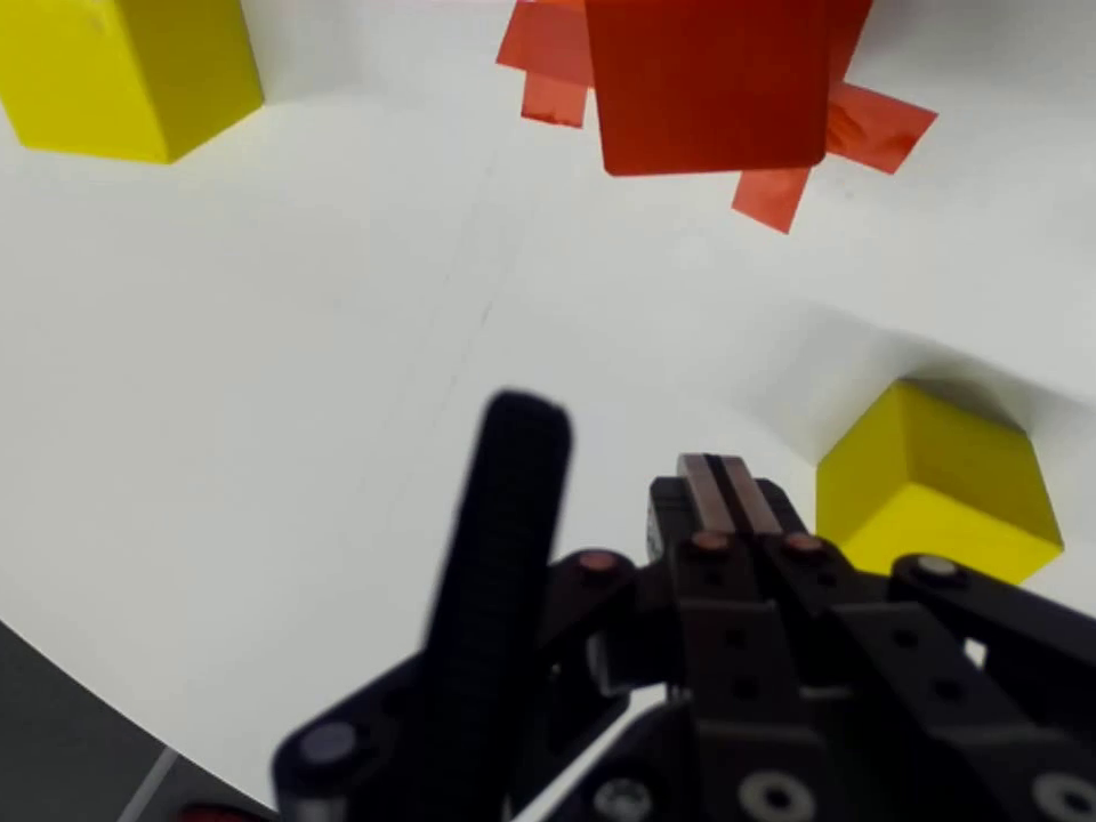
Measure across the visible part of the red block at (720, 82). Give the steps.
Real span ≈ 4.8 cm
Edge pixels: (596, 88), (826, 78)
Span in the image = √((826 - 596)² + (88 - 78)²) = 230 px
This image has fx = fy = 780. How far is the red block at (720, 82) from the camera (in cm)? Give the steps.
Depth = focal length · real span / span in the image = 780 · 4.8 / 230 = 16.3 cm
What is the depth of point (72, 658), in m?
0.561
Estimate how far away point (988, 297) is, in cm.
23.0
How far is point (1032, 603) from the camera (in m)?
0.109
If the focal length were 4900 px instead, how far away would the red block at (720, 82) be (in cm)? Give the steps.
Depth = focal length · real span / span in the image = 4900 · 4.8 / 230 = 102.3 cm
